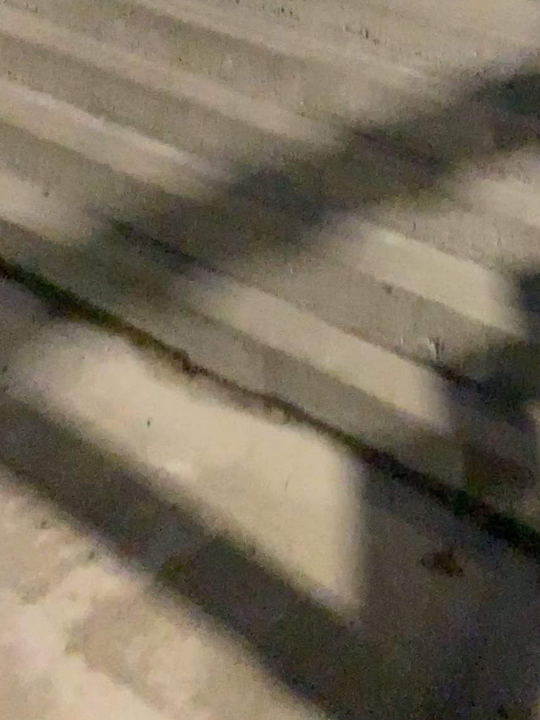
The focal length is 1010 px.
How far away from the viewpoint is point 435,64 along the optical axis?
3.15 metres

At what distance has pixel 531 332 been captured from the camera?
97.6 inches

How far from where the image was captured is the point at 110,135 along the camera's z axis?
330 cm

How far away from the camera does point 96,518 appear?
2208 mm

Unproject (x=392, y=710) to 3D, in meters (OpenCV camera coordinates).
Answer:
(0.22, 0.62, 1.85)

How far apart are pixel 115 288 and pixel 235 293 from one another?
0.37 metres

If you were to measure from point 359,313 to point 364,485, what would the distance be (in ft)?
1.60

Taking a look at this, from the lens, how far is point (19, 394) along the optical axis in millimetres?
2527

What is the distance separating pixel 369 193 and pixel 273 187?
0.99 feet

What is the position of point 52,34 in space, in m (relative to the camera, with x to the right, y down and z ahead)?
(-0.79, -1.18, 3.65)

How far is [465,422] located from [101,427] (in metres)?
0.87

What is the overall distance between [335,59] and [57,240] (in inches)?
41.9

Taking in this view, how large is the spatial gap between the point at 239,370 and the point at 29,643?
0.95 metres

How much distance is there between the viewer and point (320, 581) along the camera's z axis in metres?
2.13

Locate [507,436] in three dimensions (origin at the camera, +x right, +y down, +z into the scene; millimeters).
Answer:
(547, 178, 2324)

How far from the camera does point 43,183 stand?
3.27 metres

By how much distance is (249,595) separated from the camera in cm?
205

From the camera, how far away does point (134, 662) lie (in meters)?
1.89
